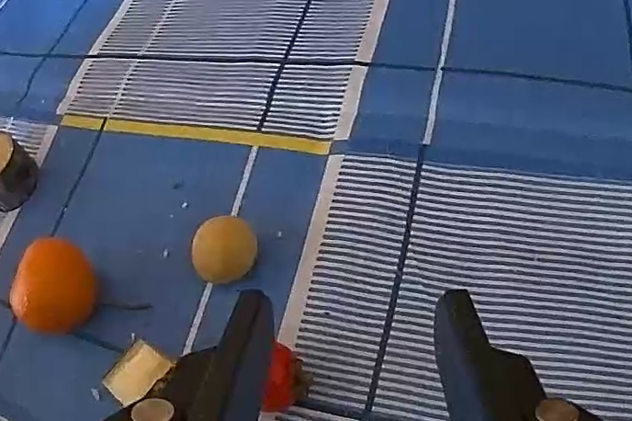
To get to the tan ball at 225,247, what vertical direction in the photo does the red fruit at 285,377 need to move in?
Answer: up
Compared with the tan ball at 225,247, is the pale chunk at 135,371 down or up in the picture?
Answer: down
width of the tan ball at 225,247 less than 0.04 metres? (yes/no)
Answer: yes
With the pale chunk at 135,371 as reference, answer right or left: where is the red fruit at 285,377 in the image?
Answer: right
